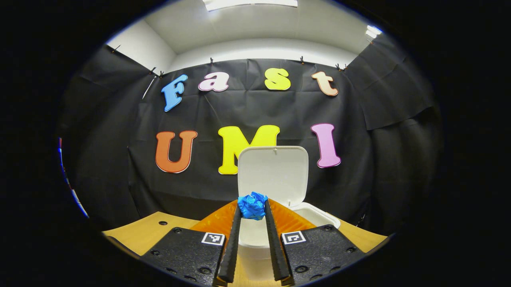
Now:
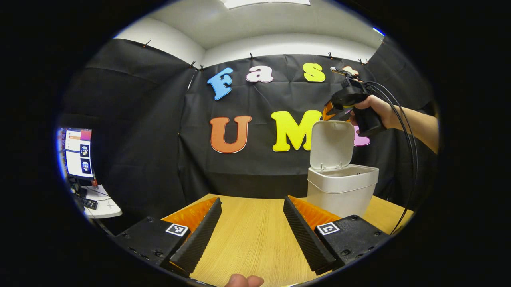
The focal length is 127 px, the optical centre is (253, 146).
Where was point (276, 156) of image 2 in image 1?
[222, 179]
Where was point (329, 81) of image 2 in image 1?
[294, 89]
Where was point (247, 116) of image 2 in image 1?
[193, 132]
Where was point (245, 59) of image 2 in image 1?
[204, 64]
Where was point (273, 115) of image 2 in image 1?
[220, 131]
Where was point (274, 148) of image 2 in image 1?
[220, 170]
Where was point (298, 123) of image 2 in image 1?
[249, 141]
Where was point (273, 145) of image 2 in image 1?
[219, 167]
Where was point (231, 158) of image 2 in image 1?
[175, 178]
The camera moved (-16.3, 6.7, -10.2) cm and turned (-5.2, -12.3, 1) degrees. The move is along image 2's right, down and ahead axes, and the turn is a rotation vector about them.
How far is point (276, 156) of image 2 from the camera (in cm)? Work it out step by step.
In image 1: (222, 179)
Lens distortion: too large to triangulate
Estimated depth ≈ 76.4 cm
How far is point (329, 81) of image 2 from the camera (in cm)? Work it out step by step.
In image 1: (294, 89)
Lens distortion: too large to triangulate
Estimated depth ≈ 74.4 cm
